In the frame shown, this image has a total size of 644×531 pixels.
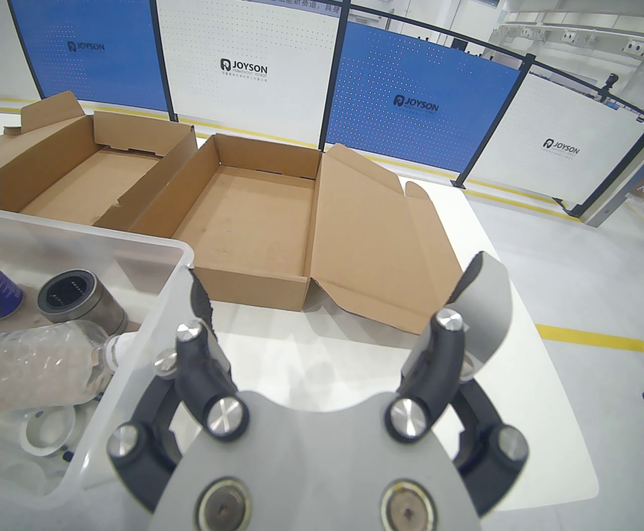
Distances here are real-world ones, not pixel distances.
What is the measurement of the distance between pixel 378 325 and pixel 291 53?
231.7 centimetres

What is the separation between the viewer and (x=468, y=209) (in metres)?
0.55

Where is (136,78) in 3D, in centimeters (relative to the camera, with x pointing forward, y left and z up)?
(206.6, 169.0, 162.2)

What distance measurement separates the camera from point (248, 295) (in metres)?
0.29

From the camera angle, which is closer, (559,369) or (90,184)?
(90,184)

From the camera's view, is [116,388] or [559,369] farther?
[559,369]

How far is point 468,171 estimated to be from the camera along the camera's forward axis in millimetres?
2341

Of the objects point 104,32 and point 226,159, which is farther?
point 104,32

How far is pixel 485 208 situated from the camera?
2127 mm

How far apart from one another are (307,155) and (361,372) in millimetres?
399

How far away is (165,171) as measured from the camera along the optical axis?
0.38 m

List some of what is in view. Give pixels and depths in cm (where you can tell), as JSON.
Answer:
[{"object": "crushed plastic bottle", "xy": [51, 362]}, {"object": "dark steel cylindrical bearing", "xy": [81, 302], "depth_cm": 19.8}, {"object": "silver ring", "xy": [48, 429]}, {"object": "clear plastic bin", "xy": [166, 282]}]

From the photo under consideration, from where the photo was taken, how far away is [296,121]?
2.24 m

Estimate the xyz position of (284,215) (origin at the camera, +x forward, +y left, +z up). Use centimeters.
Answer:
(42.5, 6.3, 6.9)

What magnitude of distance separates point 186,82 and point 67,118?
7.187ft

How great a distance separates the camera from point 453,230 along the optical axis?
48.6cm

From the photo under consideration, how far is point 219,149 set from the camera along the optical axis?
1.553 feet

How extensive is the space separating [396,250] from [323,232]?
0.424 feet
